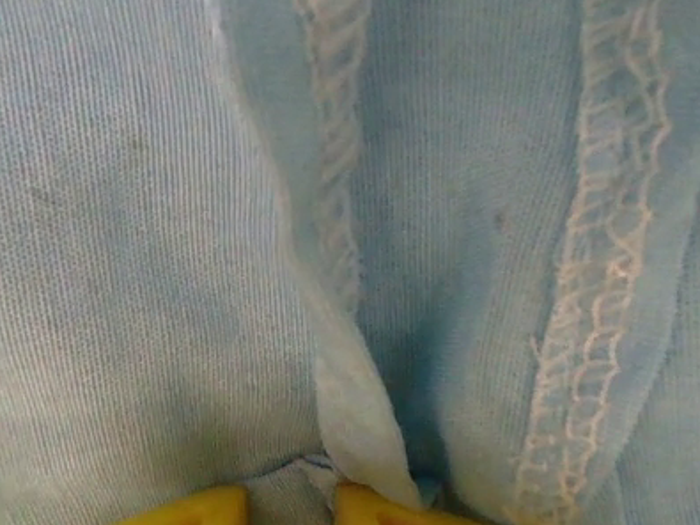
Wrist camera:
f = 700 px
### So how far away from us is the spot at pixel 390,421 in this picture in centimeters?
The camera is 8.3cm from the spot at pixel 390,421.

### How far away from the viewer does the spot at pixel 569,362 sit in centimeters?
Estimated at 8.6cm.

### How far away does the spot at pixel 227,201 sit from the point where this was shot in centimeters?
Looks like 8.1cm.

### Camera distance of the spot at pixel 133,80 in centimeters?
7.6cm or so.

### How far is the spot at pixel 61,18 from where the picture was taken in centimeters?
7.4cm or so.

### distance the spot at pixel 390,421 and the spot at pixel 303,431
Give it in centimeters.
My estimate is 1.4cm.

